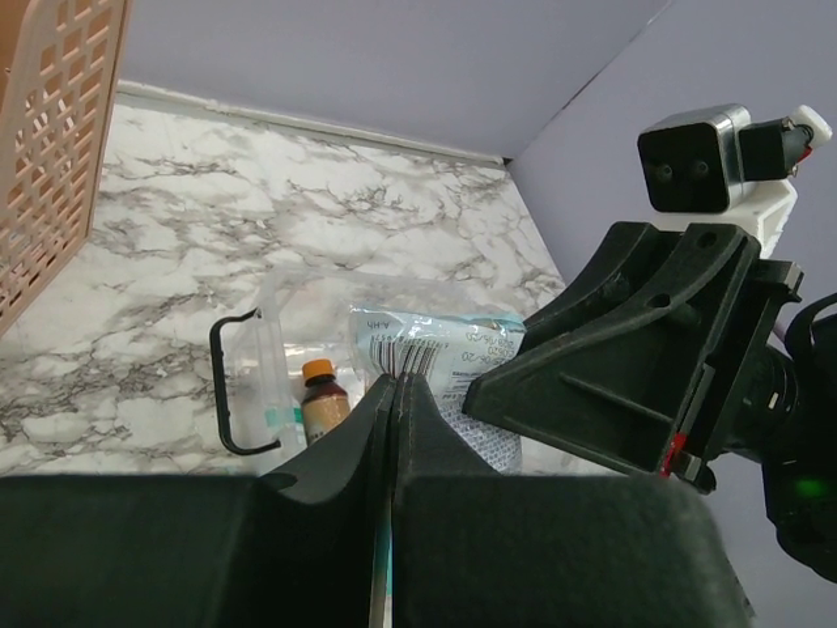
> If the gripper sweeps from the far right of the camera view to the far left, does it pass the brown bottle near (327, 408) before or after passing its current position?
after
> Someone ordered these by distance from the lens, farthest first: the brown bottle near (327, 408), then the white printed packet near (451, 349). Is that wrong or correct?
correct
